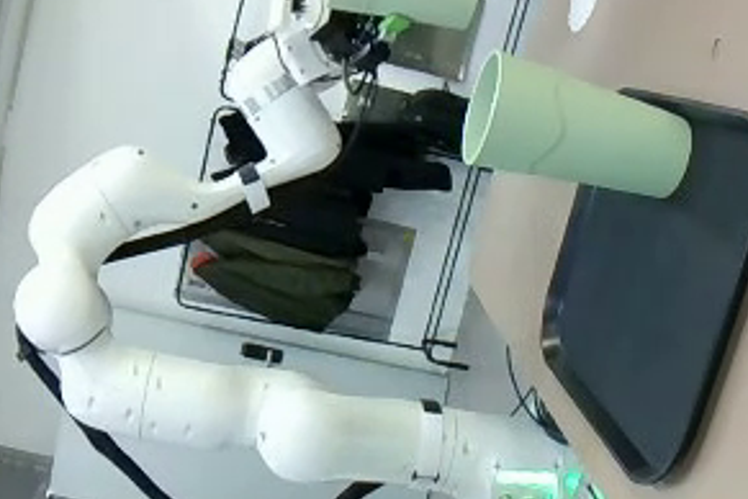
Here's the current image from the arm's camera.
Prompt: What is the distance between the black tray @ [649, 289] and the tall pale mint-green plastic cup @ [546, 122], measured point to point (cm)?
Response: It comes to 15.7 centimeters.

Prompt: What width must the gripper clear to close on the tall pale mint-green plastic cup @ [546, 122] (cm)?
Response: Around 7.1 centimeters, I'd say.

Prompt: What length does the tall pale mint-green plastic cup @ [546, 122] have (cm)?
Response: 16.9 centimeters or so.

